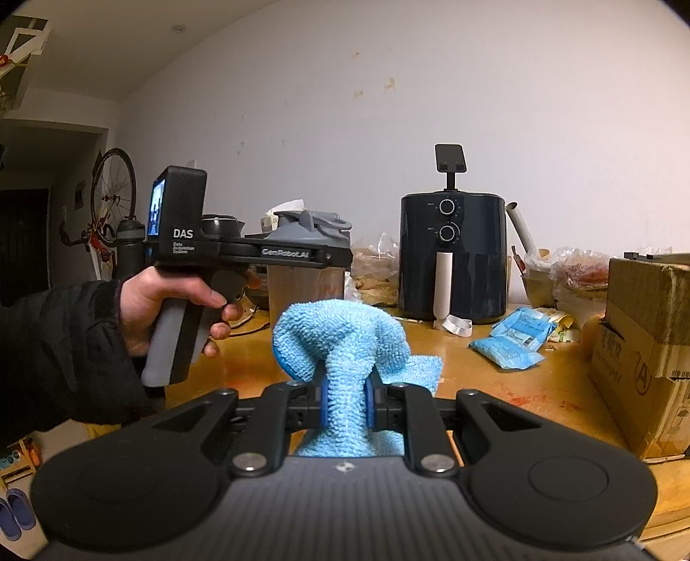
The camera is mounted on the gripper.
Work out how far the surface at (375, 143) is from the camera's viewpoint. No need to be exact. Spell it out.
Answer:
one thousand one hundred eighty millimetres
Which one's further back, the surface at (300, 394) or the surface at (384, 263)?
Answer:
the surface at (384, 263)
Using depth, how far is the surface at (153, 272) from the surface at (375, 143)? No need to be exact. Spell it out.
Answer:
one thousand one hundred forty-eight millimetres
